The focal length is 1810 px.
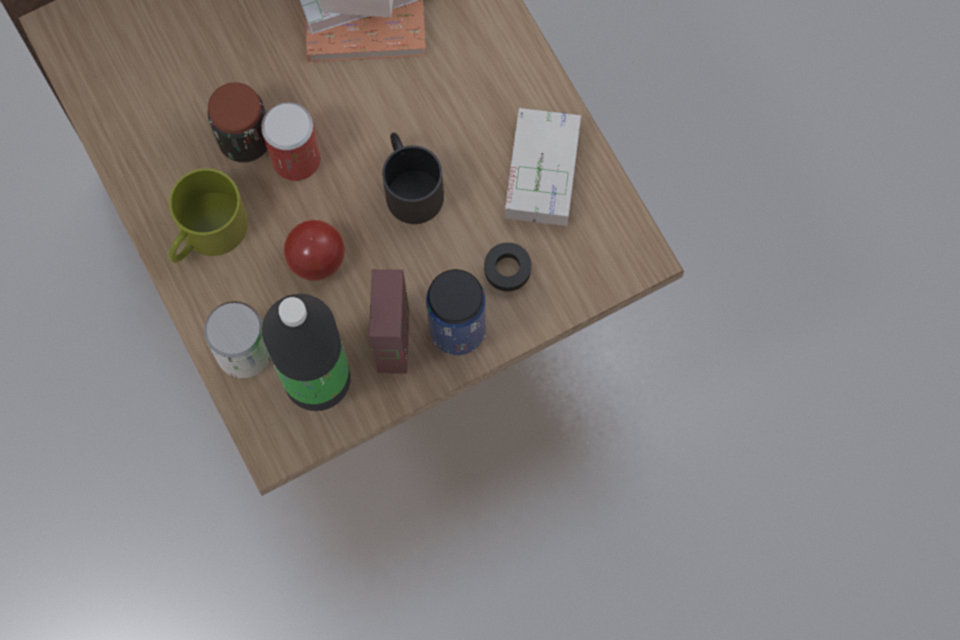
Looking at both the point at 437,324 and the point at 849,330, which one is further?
the point at 849,330

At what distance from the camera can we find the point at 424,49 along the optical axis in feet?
8.127

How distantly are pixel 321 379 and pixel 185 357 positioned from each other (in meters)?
0.856

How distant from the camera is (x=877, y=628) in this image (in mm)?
2882

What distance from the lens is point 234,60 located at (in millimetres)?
2491

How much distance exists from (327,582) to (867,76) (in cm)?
127.1

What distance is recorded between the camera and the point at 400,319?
2.204m

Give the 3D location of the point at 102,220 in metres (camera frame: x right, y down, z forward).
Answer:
(-0.642, -0.169, 3.083)

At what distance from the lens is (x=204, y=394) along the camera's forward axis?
9.830ft

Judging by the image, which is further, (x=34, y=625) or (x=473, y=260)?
(x=34, y=625)

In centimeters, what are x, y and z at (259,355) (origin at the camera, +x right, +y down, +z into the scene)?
(-28.0, 4.5, 230.2)

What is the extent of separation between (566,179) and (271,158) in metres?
0.391

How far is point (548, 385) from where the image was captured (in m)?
2.997

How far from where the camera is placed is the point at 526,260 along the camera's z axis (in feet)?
7.831

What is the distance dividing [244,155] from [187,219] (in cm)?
11.5

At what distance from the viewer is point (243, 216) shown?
238.0 centimetres

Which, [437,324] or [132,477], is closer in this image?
[437,324]
